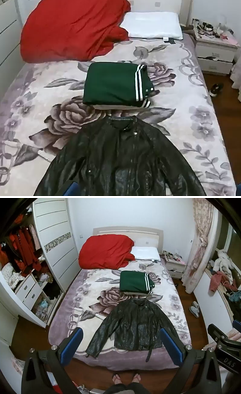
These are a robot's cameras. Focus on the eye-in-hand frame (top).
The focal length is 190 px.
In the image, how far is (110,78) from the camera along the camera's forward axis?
1273 millimetres

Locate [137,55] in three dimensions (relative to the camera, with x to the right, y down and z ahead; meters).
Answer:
(0.150, -0.397, 1.731)

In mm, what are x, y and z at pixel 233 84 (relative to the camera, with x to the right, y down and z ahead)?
(1334, -205, 1943)

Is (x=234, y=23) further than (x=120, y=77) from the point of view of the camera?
Yes

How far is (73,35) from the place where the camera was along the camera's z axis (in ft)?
5.570

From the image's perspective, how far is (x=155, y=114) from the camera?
4.083 feet

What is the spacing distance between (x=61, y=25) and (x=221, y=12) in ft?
5.974

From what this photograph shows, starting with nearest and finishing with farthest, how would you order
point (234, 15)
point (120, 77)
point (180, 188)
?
1. point (180, 188)
2. point (120, 77)
3. point (234, 15)

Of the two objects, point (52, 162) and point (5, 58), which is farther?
point (5, 58)

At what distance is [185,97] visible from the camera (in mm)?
1343

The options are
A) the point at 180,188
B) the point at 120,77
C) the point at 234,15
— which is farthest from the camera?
the point at 234,15

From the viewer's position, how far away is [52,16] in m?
1.691

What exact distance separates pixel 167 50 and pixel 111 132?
1.073 meters

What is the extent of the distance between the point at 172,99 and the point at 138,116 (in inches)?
11.56

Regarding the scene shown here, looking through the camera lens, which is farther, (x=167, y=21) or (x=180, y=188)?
(x=167, y=21)

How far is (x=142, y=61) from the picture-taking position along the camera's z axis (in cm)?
167.6

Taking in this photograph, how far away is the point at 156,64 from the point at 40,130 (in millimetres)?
1092

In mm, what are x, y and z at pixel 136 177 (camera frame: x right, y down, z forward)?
(74, 418, 920)

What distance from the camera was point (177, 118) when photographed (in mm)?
1208

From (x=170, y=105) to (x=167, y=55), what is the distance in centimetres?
64.0

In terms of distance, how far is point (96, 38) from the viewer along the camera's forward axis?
1758 mm

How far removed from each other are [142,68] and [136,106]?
28.0cm

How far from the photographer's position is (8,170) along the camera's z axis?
0.976 meters
